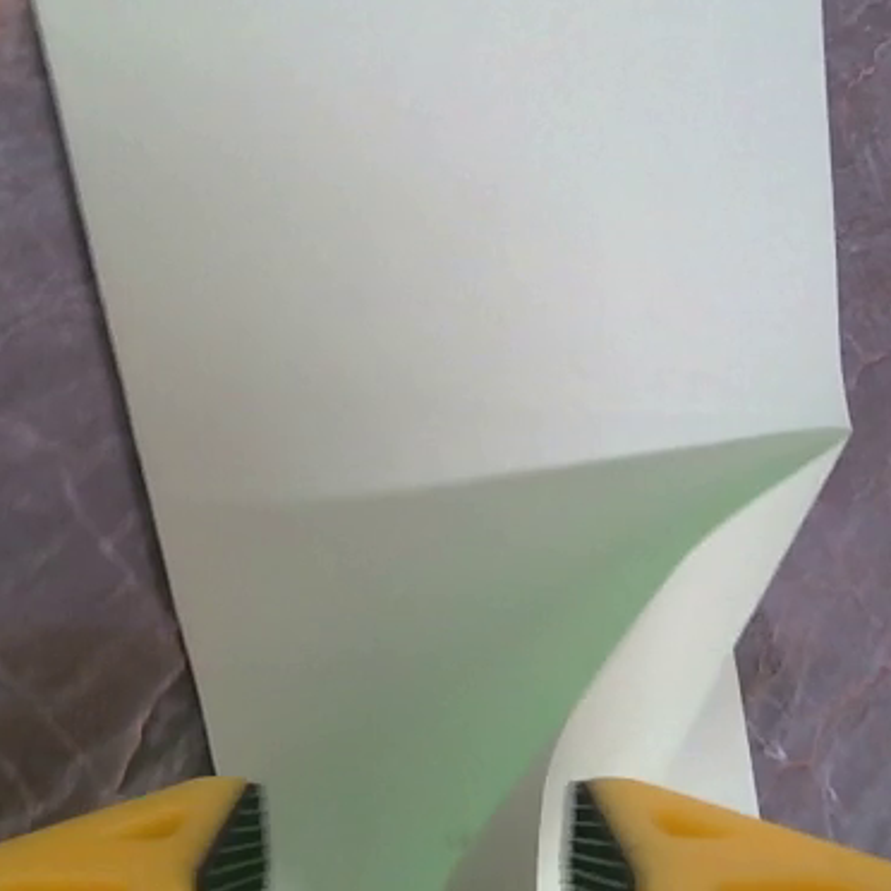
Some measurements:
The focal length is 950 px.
<question>how far to the sheet @ (439, 255) from gripper tips in each direction
No need to be exact. Write numbers in words.</question>
<answer>Right: zero centimetres; up: four centimetres; forward: six centimetres.</answer>
